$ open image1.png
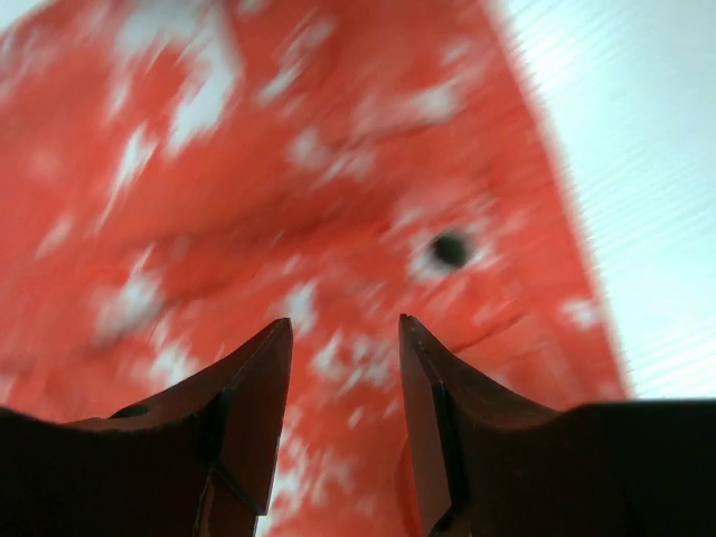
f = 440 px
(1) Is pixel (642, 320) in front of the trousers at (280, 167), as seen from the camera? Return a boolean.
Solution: true
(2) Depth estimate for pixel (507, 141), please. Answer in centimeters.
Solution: 20.0 cm
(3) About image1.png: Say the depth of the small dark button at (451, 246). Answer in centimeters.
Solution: 20.4 cm
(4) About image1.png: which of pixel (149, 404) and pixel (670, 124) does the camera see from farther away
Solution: pixel (670, 124)
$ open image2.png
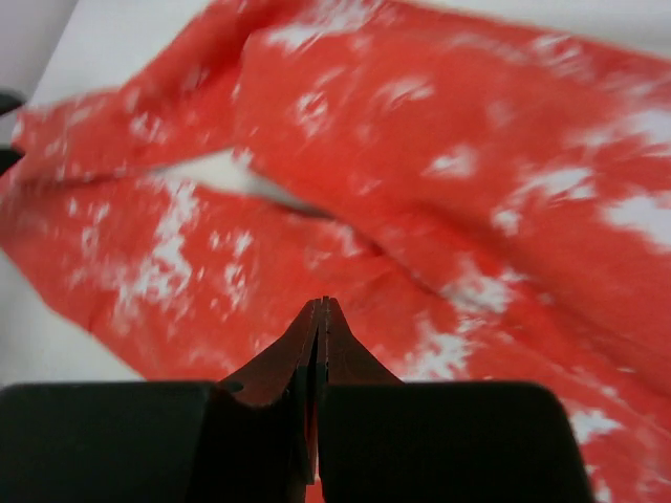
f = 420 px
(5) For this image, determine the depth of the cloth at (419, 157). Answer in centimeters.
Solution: 28.7 cm
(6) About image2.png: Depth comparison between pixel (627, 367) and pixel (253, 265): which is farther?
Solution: pixel (253, 265)
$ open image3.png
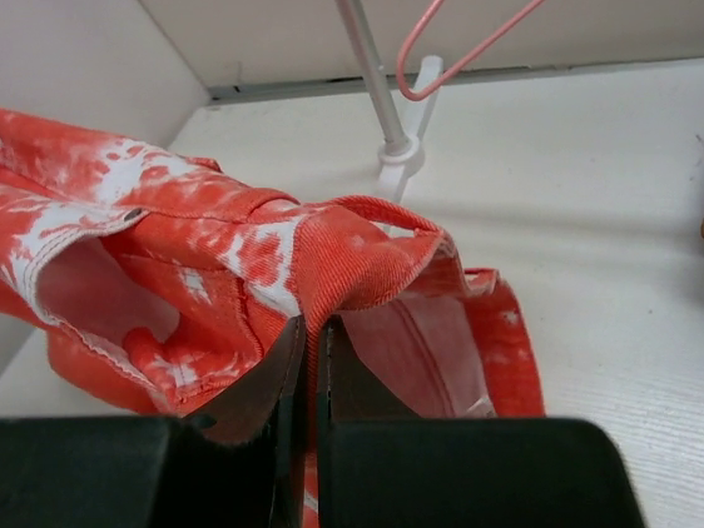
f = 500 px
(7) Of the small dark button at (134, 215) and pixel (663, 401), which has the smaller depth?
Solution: the small dark button at (134, 215)
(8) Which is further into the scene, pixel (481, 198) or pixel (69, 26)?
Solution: pixel (69, 26)
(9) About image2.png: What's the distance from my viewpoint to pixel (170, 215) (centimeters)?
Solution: 41.1 cm
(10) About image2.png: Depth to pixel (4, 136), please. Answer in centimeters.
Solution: 61.0 cm
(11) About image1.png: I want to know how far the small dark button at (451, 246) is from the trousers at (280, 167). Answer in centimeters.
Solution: 9.4 cm
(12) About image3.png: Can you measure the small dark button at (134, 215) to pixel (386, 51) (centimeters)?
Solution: 67.3 cm
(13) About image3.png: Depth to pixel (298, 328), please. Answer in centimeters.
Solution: 12.9 cm
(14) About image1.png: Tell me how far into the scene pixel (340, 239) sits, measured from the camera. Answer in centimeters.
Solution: 21.6 cm
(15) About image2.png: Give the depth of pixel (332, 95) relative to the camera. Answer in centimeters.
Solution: 30.7 cm
